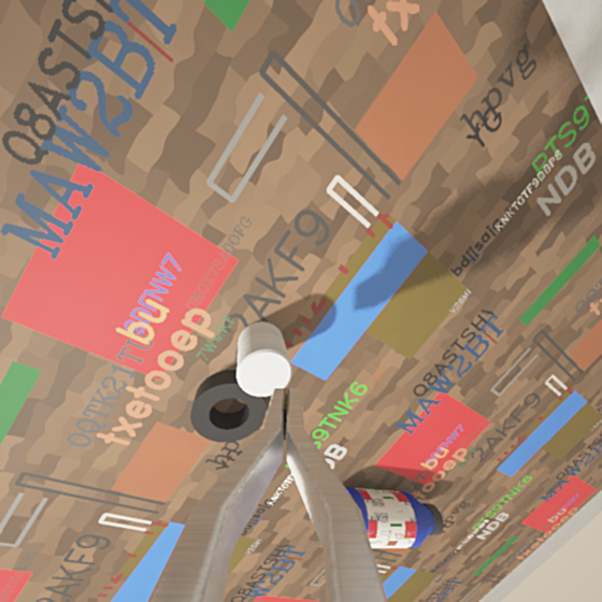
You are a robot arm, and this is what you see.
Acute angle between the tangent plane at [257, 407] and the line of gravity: 90°
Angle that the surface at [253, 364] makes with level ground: 0°
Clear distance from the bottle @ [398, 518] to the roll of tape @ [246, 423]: 6 inches
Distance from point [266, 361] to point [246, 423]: 3 inches
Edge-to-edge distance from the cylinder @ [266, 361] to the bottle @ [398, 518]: 7 inches
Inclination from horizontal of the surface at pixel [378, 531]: 29°
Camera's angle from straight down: 23°
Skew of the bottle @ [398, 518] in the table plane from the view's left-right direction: 23°
